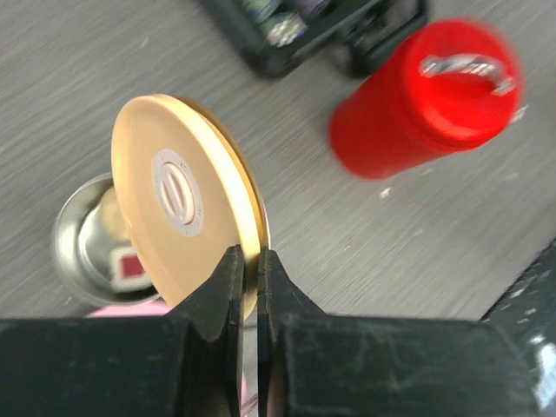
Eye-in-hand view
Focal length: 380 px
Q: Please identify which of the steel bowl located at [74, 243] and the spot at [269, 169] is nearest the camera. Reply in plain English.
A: The steel bowl located at [74, 243] is nearer the lens.
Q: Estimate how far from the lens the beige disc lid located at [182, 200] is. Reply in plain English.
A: Maybe 17.0 cm.
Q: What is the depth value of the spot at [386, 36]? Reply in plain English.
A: Around 46.6 cm.
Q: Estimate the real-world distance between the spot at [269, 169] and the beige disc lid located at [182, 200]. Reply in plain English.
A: It comes to 25.7 cm.
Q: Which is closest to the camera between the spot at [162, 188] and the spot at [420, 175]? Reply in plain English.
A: The spot at [162, 188], I think.
